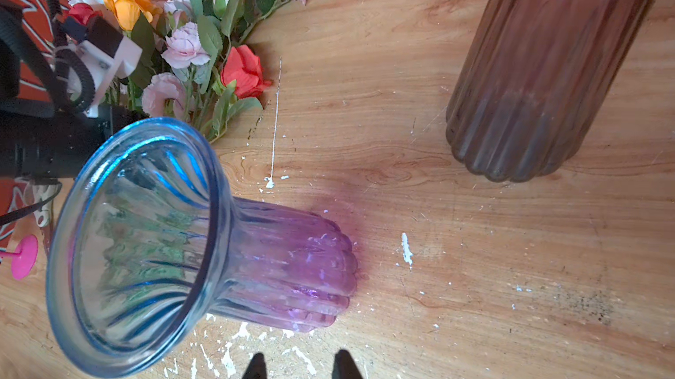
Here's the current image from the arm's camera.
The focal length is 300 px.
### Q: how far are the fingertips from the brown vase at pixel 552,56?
The distance from the fingertips to the brown vase at pixel 552,56 is 7.2 inches.

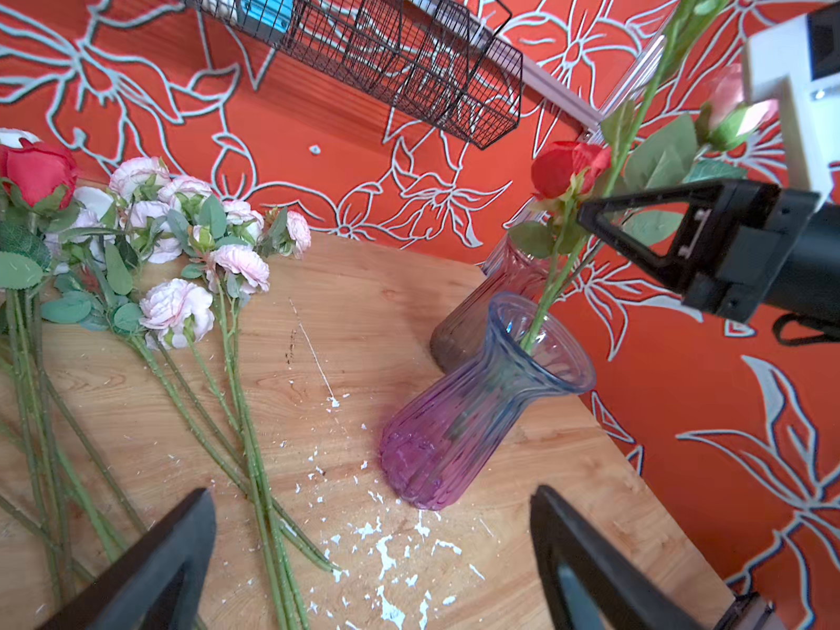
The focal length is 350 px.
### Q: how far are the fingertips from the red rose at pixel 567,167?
The distance from the fingertips to the red rose at pixel 567,167 is 13.8 inches.

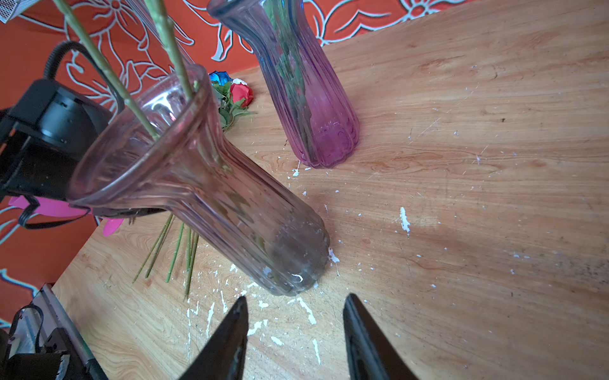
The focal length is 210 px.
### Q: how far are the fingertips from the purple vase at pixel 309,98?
The distance from the fingertips to the purple vase at pixel 309,98 is 8.6 inches.

